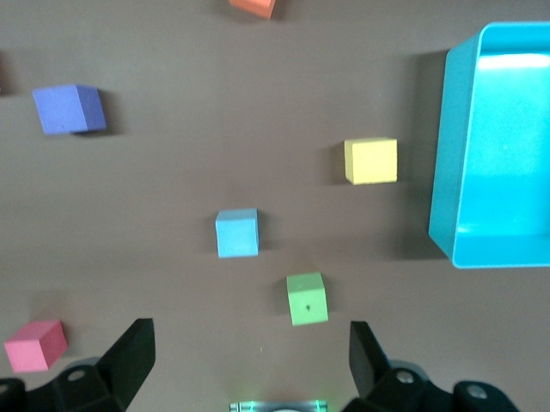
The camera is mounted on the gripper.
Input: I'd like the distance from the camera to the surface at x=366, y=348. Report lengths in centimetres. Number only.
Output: 12.3
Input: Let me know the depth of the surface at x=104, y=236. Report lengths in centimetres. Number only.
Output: 57.3
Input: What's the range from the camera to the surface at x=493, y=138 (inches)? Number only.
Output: 20.9
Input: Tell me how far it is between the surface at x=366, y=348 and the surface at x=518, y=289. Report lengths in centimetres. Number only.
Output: 64.0
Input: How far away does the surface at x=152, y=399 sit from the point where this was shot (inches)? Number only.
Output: 26.1
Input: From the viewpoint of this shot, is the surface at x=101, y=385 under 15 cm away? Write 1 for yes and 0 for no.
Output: 1
